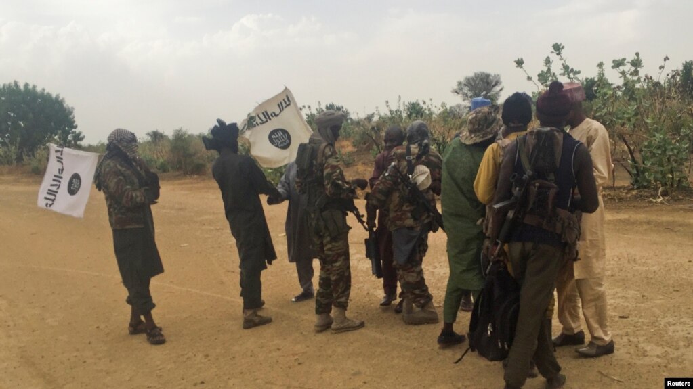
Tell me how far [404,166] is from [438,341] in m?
1.41

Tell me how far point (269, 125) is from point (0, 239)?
6.28m

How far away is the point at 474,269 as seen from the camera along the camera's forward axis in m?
4.12

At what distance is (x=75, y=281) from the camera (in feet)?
24.7

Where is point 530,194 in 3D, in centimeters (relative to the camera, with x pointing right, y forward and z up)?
(105, 326, 0)

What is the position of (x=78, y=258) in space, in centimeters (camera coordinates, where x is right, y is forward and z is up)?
(-405, 868, -96)

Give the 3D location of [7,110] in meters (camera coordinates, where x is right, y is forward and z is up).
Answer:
(-16.95, 28.70, 4.19)

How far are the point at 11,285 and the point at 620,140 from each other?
10.9 meters

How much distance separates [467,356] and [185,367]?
2249 mm

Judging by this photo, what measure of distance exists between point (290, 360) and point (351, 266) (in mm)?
2731

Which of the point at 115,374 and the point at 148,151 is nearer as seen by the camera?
the point at 115,374

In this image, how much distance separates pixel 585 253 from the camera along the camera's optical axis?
3855 mm

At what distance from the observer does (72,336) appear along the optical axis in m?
5.60

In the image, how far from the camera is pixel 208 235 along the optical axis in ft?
32.6

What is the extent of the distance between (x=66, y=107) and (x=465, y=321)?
33.6 m

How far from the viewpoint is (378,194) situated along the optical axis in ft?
15.6

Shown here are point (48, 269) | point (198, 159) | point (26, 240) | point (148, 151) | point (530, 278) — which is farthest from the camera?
point (148, 151)

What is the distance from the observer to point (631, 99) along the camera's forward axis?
10.4 meters

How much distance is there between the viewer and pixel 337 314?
5016 mm

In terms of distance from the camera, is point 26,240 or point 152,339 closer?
point 152,339

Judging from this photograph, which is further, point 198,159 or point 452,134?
point 198,159

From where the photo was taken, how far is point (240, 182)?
5316 millimetres

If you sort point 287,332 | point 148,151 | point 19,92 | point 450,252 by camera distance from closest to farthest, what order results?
point 450,252
point 287,332
point 148,151
point 19,92
